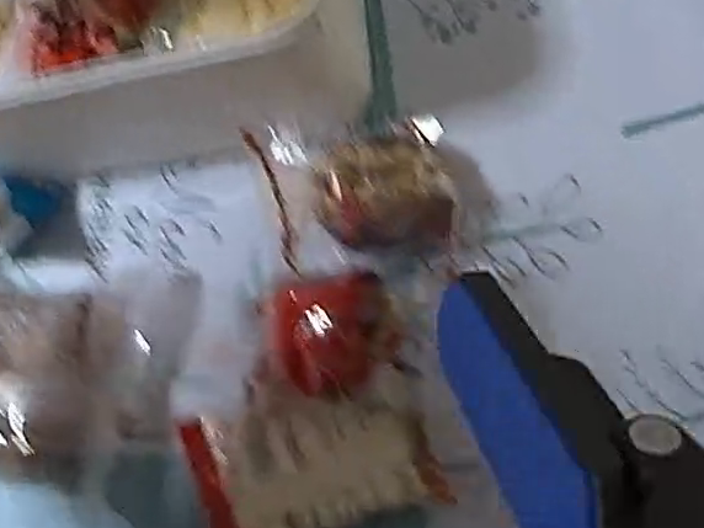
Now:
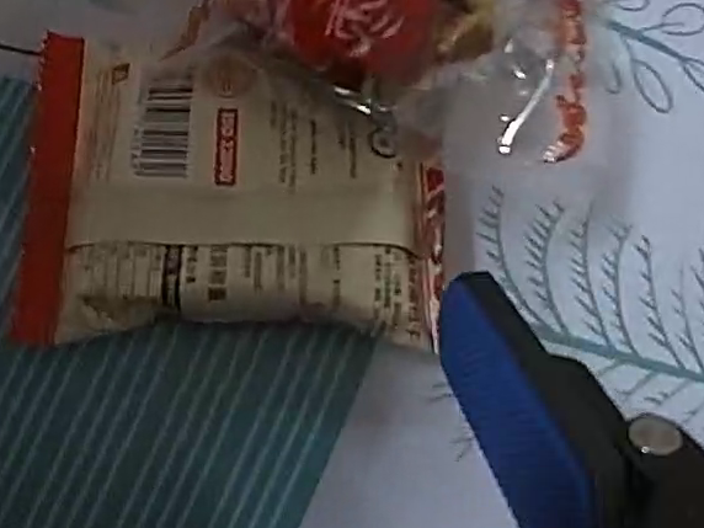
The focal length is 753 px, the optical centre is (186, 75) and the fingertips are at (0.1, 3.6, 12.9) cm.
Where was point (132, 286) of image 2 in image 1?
out of view
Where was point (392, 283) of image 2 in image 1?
[411, 482]
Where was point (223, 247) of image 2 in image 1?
[314, 503]
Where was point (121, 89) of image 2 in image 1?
[230, 439]
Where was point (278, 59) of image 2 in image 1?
[298, 394]
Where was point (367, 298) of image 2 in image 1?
[400, 496]
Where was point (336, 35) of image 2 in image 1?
[316, 381]
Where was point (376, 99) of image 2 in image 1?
[351, 401]
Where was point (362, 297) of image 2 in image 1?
[397, 498]
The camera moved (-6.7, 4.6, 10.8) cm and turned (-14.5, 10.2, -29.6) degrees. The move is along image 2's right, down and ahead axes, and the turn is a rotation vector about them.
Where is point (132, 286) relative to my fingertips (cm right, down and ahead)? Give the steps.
In image 1: out of view, so can't triangulate
Depth by eye ~ 15.0 cm
Right of the camera = (x - centre x) * depth / focal length = (132 - 186) * 15.0 / 753 = -1.1 cm
Down from the camera = (y - centre y) * depth / focal length = (286 - 75) * 15.0 / 753 = 4.2 cm
Offset = (right, down, depth) - fingertips = (-1.1, 4.2, 15.0) - (0.1, 3.6, 12.9) = (-1.2, 0.6, 2.1) cm
Is that point where the fingertips would close? no
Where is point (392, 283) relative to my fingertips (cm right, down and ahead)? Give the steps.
In image 1: (411, 482)
Lens distortion: large, but it mostly cancels out here
Corrected for the turn = (411, 482) rotated by (14.5, -10.2, 29.6) degrees = (104, 282)
Shift in x = 104 - 392 = -288 px
Pixels from centre = 104 - 186 = -82 px
Depth = (focal length * move right - pixels from centre * move ahead) / shift = (753 * (-6.7) - (-82) * 10.8) / (-288) = (-5045.1 - (-885.6)) / (-288) = -4159.5 / (-288) = 14.4 cm
Right of the camera ~ 4.1 cm
Down from the camera ~ 4.2 cm
Offset = (right, down, depth) - fingertips = (4.1, 4.2, 14.4) - (0.1, 3.6, 12.9) = (4.0, 0.6, 1.5) cm
Is that point where the fingertips would close? maybe
